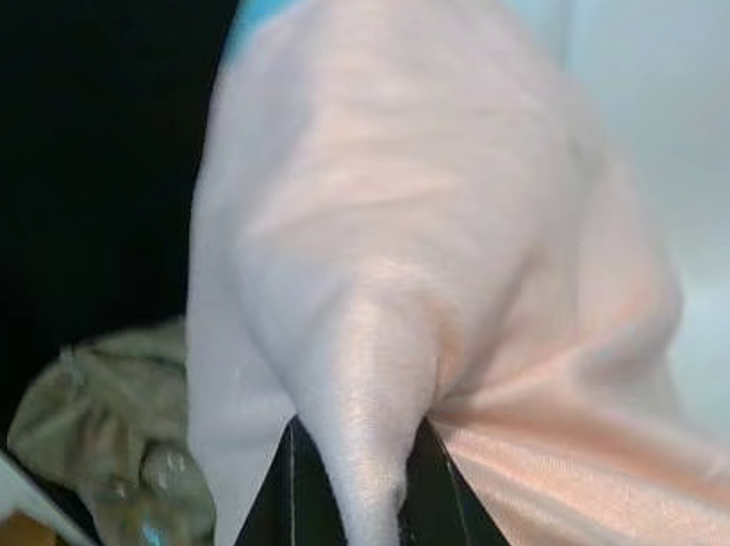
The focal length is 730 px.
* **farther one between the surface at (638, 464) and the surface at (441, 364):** surface at (638, 464)
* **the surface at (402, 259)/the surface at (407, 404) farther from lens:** surface at (402, 259)
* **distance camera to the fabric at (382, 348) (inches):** 3.5
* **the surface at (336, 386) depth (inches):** 3.3
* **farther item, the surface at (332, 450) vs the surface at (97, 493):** surface at (97, 493)
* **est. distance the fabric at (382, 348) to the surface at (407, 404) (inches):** 0.3
